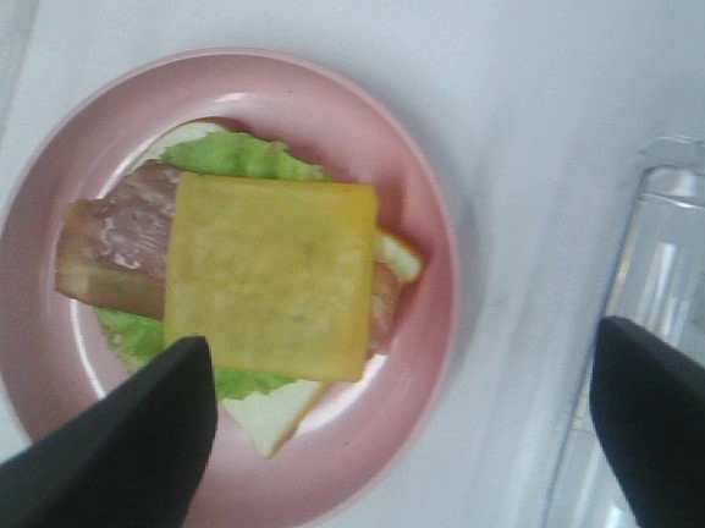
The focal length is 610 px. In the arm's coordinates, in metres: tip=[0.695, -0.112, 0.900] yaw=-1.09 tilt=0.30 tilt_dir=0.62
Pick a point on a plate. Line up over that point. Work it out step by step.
Plate: pixel (58, 366)
Where the gripper would land: (397, 267)
Offset right in the picture ≈ -0.154 m
Offset up in the picture ≈ -0.049 m
Picture right, in the arm's axes = (cos(yaw), sin(yaw)) = (cos(-1.09), sin(-1.09)) = (0.462, -0.887)
Picture up, in the arm's axes = (-sin(yaw), cos(yaw)) = (0.887, 0.462)
Move = offset right · picture right + offset up · picture up = -0.154 · (0.462, -0.887) + (-0.049) · (0.887, 0.462) = (-0.115, 0.114) m
Target = tip + move = (0.695, -0.112) + (-0.115, 0.114) = (0.580, 0.002) m
Distance to move = √((-0.115)² + 0.114²) = 0.162 m
Lined up already (within 0.02 m)? 0.162 ≥ 0.02, so no
